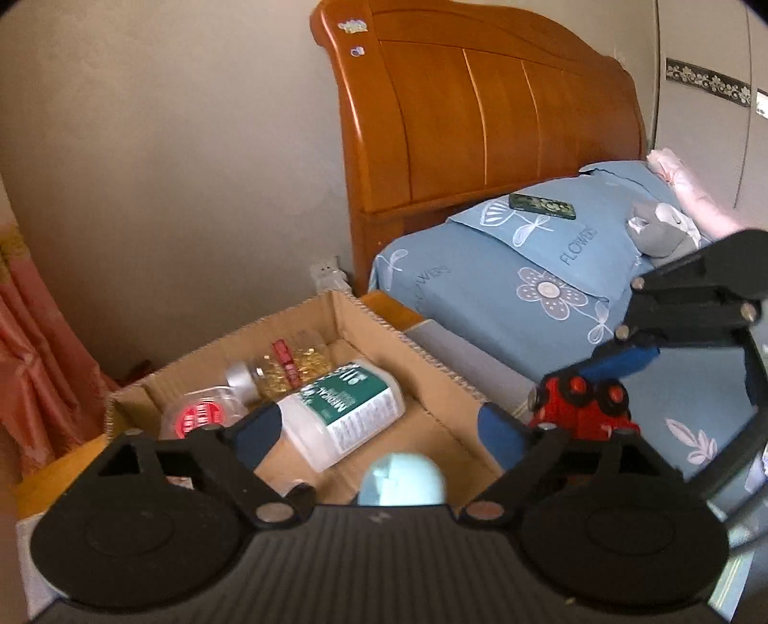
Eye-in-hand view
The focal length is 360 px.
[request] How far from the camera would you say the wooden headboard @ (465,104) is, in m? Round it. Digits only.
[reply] 0.74
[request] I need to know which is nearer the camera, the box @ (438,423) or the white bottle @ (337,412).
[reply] white bottle
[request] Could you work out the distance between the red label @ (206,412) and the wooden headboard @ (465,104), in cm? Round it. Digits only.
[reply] 85
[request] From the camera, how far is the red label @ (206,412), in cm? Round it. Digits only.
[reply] 25
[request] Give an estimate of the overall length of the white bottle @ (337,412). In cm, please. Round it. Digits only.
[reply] 9
